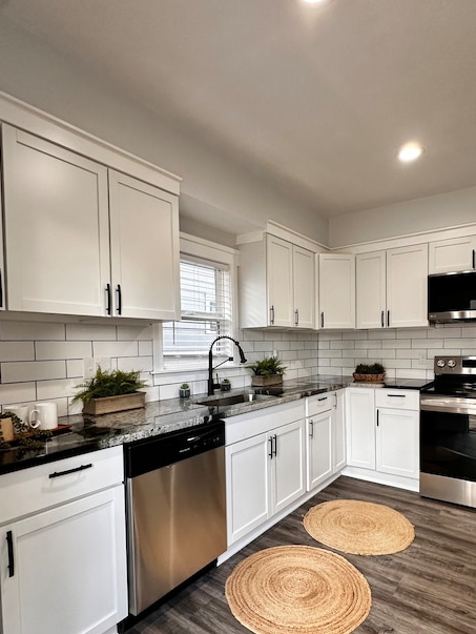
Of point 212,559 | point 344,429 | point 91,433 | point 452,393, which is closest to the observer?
point 91,433

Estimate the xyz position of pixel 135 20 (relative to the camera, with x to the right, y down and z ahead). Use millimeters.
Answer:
(-436, -1275, 1822)

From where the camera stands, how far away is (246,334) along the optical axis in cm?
348

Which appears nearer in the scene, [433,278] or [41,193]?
[41,193]

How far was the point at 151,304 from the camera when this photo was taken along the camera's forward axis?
2262 mm

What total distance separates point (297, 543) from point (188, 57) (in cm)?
291

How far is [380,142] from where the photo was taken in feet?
8.97

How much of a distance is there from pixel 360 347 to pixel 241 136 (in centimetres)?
254

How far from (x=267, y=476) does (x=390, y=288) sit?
227cm

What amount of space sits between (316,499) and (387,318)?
1887mm

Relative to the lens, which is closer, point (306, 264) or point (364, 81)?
point (364, 81)

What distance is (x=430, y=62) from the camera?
1966 millimetres

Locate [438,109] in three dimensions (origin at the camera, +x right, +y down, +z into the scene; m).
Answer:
(1.24, -1.25, 2.34)

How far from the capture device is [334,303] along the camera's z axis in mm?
3870

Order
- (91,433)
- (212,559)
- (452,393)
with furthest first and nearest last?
(452,393), (212,559), (91,433)

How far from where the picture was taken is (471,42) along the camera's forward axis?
1.84 metres

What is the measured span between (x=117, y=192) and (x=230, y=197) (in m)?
1.03

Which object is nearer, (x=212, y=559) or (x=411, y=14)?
(x=411, y=14)

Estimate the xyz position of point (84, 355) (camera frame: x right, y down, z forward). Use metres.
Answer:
(-0.89, 0.25, 2.23)

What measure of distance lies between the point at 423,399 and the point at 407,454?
558mm

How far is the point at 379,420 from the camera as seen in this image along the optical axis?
3350 millimetres

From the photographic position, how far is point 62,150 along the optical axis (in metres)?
1.93

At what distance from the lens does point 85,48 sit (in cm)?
201
